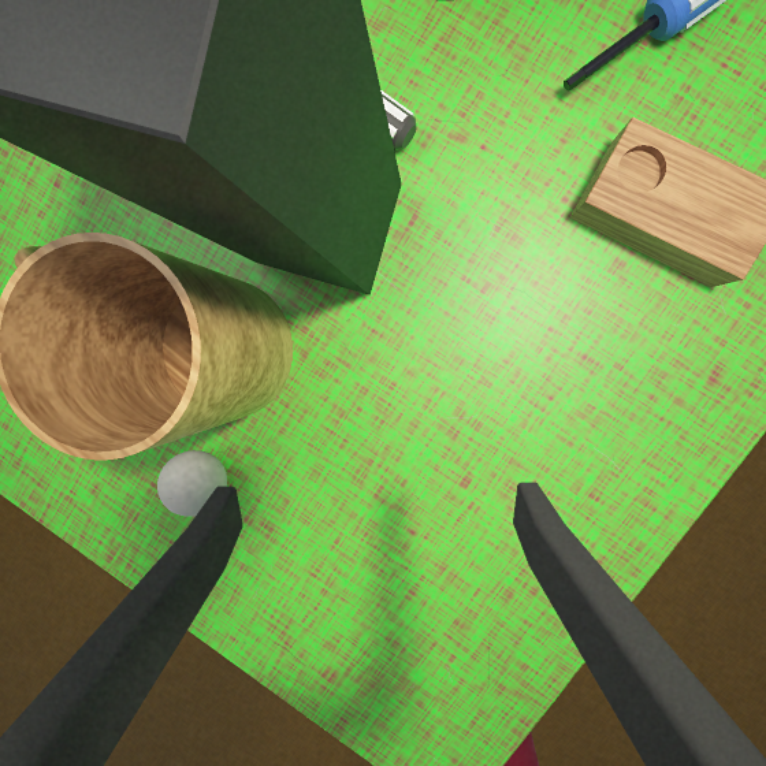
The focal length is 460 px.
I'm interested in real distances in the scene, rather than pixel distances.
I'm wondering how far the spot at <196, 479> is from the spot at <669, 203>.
12 inches.
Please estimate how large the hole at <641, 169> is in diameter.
1 inch.
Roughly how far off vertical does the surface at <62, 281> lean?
0 degrees.
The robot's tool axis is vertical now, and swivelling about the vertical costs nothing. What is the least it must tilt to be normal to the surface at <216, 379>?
90 degrees.
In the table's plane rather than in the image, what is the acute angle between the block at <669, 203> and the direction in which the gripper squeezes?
29 degrees.
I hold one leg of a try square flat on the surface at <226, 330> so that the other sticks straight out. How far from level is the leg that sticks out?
0 degrees.
